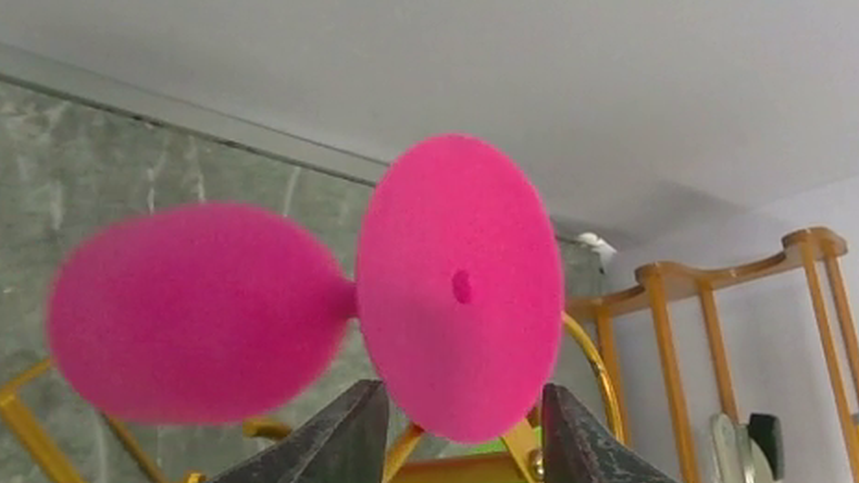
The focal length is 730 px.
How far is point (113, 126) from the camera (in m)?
0.481
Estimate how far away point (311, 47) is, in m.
0.494
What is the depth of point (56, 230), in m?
0.436
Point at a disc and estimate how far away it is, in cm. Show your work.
Position in the image: (460, 276)
Edges: (460, 136), (460, 441)
Span in pixels = 441 - 136 = 305 px
Actual span ≈ 7.8 cm
Depth = focal length × actual span / span in pixels = 730 × 7.8 / 305 = 18.7 cm
